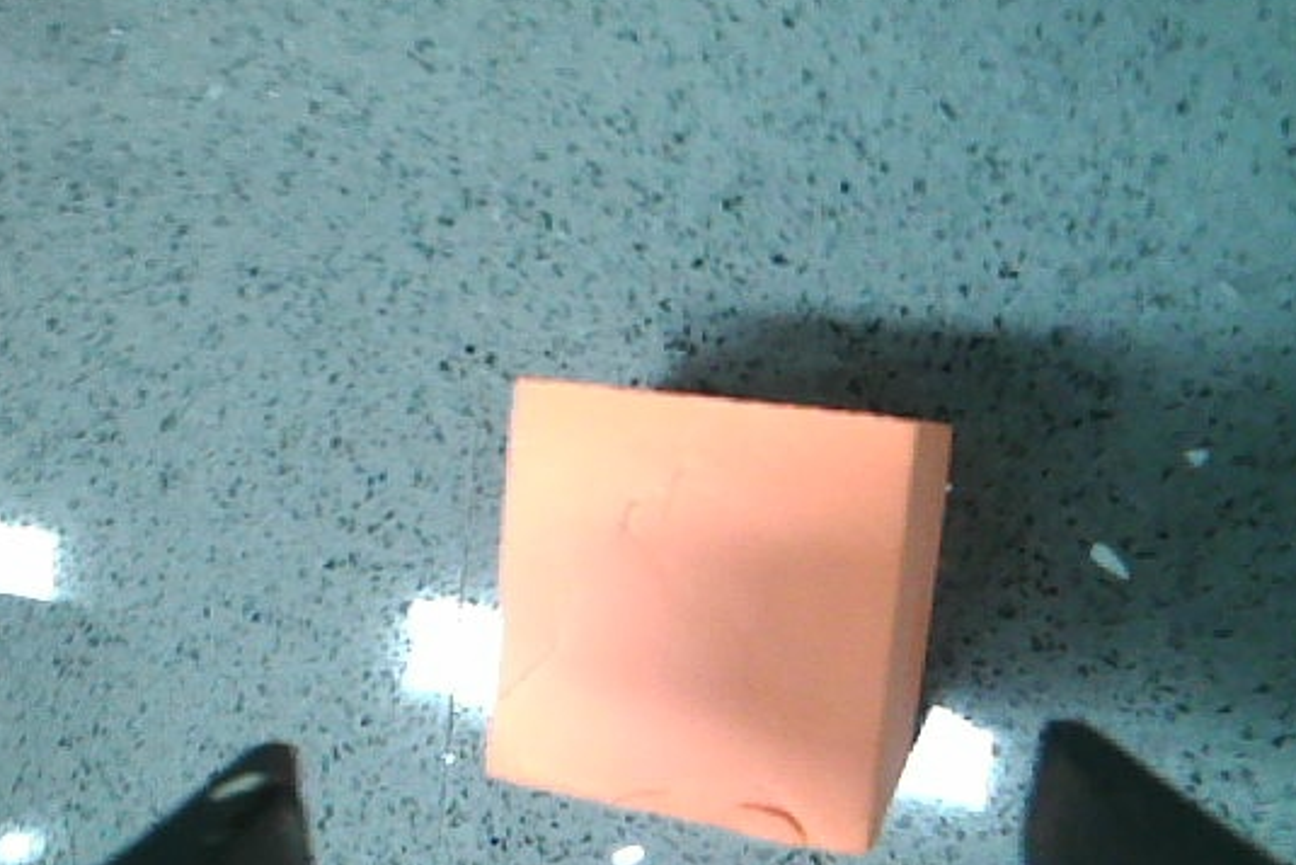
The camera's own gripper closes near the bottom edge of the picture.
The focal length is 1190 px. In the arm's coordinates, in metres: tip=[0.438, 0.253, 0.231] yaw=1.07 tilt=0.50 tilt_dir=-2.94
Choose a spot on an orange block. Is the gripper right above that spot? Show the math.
Orange block: at (715, 563)
Going straight down, the gripper lands at: (813, 733)
Error right in the image ≈ -0.012 m
Error up in the image ≈ 0.024 m
Image right, in the arm's axes = (cos(yaw), sin(yaw)) = (cos(1.07), sin(1.07)) = (0.480, 0.877)
Image up, in the arm's axes = (-sin(yaw), cos(yaw)) = (-0.877, 0.480)
Move = error right × image right + error up × image up = -0.012 × (0.480, 0.877) + 0.024 × (-0.877, 0.480) = (-0.027, 0.001) m
Goal = tip + move = (0.438, 0.253) + (-0.027, 0.001) = (0.411, 0.254) m
Distance to move = √((-0.027)² + 0.001²) = 0.027 m
Lined up (within 0.02 m)? 0.027 ≥ 0.02, so no
